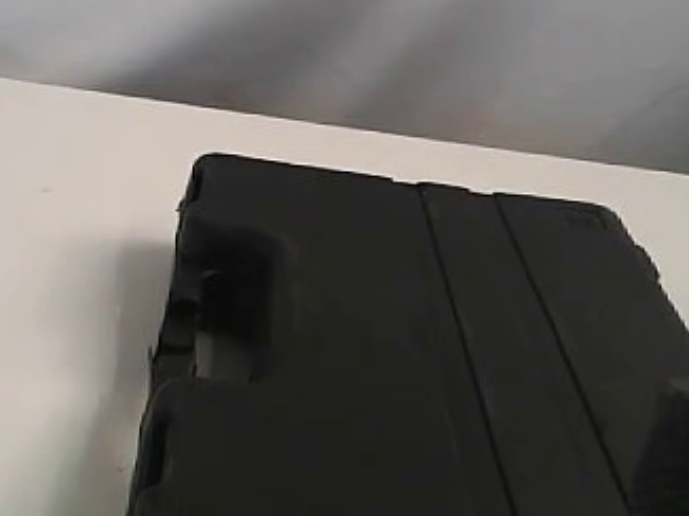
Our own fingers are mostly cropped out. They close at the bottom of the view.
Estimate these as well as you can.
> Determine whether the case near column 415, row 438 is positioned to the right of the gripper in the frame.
Yes
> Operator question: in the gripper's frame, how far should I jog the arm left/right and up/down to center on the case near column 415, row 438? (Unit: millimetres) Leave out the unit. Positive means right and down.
(63, 115)
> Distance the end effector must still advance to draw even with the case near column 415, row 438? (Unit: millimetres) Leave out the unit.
193
